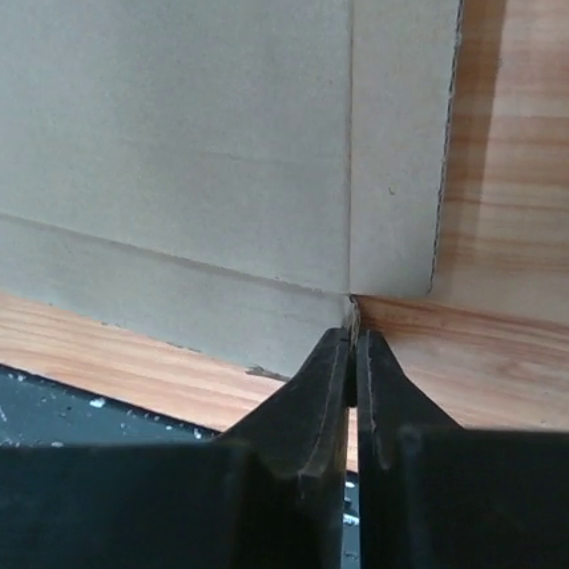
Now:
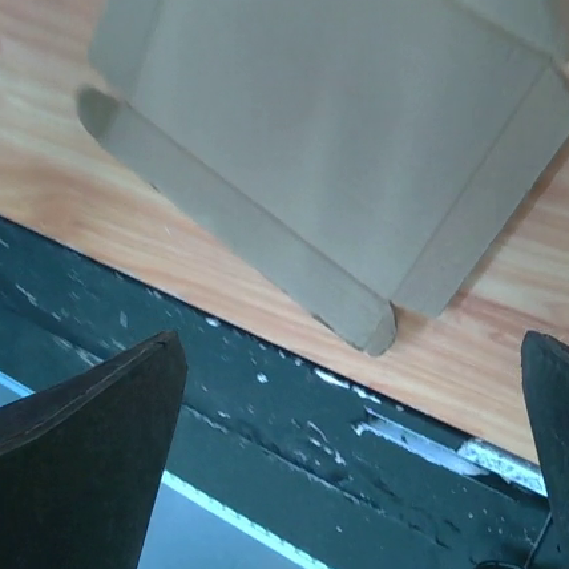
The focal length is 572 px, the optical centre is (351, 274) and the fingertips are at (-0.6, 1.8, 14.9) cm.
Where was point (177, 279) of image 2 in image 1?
[38, 356]
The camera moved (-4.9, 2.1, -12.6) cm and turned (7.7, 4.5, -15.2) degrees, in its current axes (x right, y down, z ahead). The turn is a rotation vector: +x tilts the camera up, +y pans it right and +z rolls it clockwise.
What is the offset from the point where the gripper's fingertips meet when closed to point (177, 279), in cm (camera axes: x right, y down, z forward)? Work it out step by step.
Same point in image 1: (38, 356)
Lens distortion: small
With the camera's turn undone = (38, 356) rotated by (-7.7, -4.5, 15.2) degrees = (-52, 343)
Disparity in x = -52 - 177 = -229 px
Pixels from centre = -52 - 351 = -403 px
Depth = (focal length * move right - pixels from centre * move ahead) / disparity = (572 * (-4.9) - (-403) * (-12.6)) / (-229) = (-2802.8 - 5077.8) / (-229) = -7880.6 / (-229) = 34.4 cm
Right of the camera = (x - centre x) * depth / focal length = (177 - 351) * 34.4 / 572 = -10.5 cm
Down from the camera = (y - centre y) * depth / focal length = (279 - 274) * 34.4 / 572 = 0.3 cm
Offset = (right, down, depth) - fingertips = (-10.5, 0.3, 34.4) - (-0.6, 1.8, 14.9) = (-9.9, -1.5, 19.5) cm
Would closing now pinch that exact spot? no
